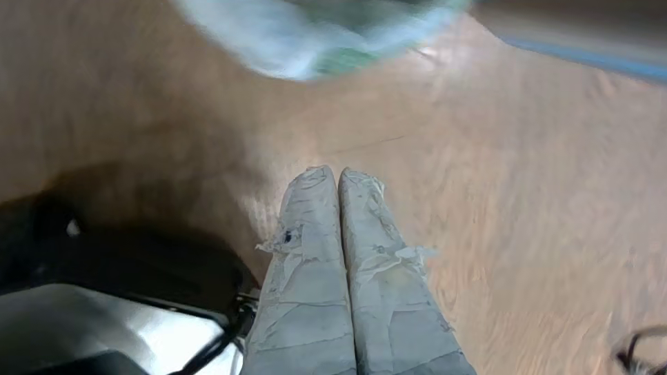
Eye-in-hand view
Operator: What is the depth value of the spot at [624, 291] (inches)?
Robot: That's 35.5 in.
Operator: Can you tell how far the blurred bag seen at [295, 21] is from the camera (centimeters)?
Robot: The blurred bag seen at [295, 21] sits about 27.1 cm away.
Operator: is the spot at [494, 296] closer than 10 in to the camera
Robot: no
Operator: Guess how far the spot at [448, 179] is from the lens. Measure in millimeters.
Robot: Approximately 710 mm.
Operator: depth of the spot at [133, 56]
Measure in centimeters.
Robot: Depth: 53.7 cm.
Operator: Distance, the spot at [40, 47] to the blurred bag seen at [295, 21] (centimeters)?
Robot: Approximately 41.2 cm.
